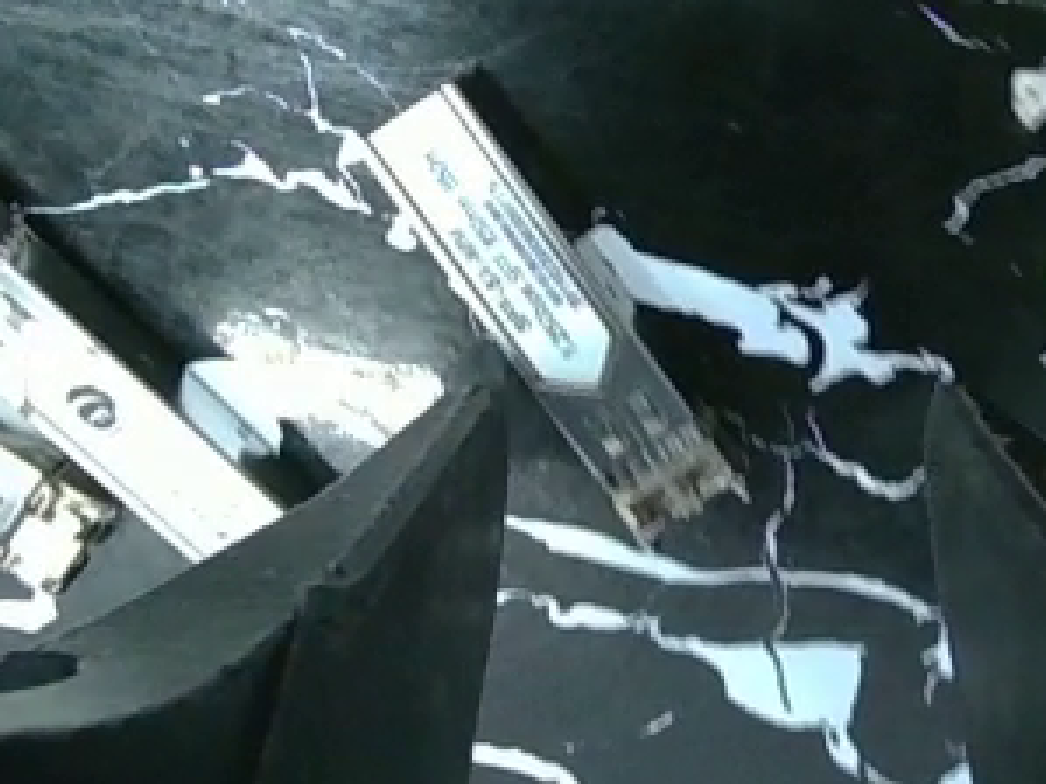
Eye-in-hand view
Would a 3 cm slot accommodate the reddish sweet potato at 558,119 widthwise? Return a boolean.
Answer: The camera can't see the reddish sweet potato from here.
